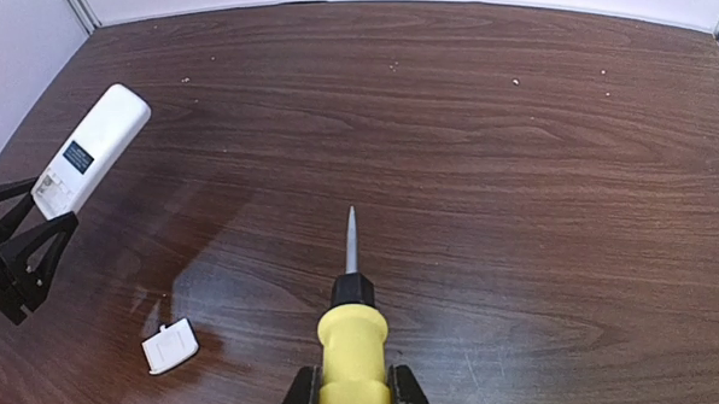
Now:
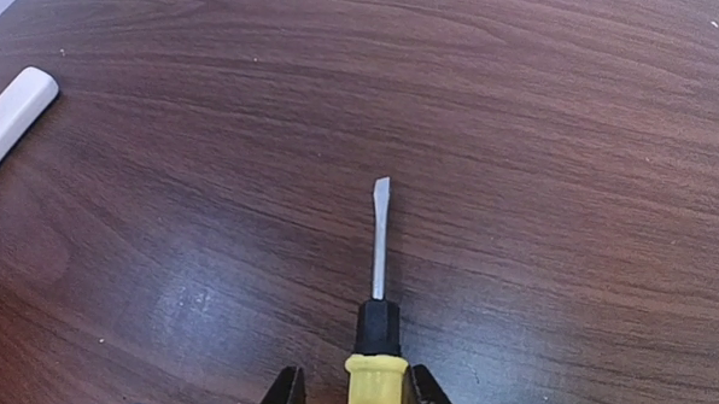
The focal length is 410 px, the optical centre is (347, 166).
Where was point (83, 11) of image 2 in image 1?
hidden
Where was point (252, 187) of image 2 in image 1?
[228, 218]
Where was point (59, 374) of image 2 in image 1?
[142, 315]
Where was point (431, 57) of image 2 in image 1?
[312, 143]
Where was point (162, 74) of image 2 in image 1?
[174, 160]
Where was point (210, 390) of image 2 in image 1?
[215, 305]
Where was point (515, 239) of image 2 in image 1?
[341, 231]
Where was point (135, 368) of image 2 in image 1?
[181, 303]
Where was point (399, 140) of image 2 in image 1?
[292, 190]
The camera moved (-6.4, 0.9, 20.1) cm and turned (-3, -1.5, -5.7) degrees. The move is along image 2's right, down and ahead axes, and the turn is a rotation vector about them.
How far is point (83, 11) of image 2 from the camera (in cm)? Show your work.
Match in image 1: hidden, so can't triangulate
Depth by eye ≈ 31.5 cm
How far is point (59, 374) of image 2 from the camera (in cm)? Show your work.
Match in image 1: (142, 315)
Lens distortion: too large to triangulate
Depth by eye ≈ 13.0 cm
